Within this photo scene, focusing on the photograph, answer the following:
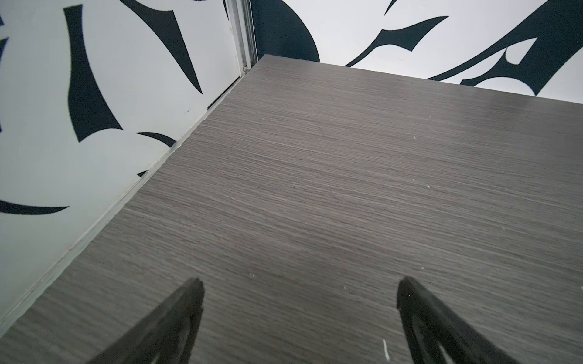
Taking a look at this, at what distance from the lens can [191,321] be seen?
0.088 metres

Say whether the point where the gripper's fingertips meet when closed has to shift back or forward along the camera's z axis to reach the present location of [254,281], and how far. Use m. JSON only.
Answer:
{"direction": "forward", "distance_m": 0.062}

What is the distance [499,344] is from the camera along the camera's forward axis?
0.133 m

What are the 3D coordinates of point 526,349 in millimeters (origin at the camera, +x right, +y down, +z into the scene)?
(147, 107, 131)

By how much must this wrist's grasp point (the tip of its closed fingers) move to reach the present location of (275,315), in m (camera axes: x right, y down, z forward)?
(-0.016, 0.043, 0.048)

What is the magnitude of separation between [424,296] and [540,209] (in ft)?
0.733

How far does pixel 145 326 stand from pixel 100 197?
249mm

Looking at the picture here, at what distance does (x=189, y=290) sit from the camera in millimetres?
91

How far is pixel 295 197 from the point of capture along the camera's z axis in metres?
0.204

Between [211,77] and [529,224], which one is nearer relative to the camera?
[529,224]

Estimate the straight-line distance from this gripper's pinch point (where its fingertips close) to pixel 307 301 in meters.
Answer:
0.065

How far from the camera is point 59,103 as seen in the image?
190 millimetres

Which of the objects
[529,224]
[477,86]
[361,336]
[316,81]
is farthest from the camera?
[477,86]

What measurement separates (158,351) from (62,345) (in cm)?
12.6

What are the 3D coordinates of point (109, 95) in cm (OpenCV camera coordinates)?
(-21.3, -8.2, 22.7)

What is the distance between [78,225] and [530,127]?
0.573 m

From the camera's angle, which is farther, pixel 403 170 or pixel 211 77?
pixel 211 77

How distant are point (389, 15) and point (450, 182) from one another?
0.287 m

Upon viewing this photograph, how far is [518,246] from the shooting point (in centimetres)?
17.3

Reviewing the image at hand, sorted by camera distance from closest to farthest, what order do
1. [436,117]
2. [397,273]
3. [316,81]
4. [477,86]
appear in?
[397,273] < [436,117] < [316,81] < [477,86]

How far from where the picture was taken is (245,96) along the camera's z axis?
31.7cm

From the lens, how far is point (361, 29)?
367 millimetres

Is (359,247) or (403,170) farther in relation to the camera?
(403,170)

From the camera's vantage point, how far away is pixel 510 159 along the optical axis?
23.9cm

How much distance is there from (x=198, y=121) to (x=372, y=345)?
1.241 feet

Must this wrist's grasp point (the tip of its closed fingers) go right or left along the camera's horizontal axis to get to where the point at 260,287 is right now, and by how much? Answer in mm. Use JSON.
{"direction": "left", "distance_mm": 28}

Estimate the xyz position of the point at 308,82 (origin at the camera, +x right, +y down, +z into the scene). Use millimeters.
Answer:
(17, -144, 345)
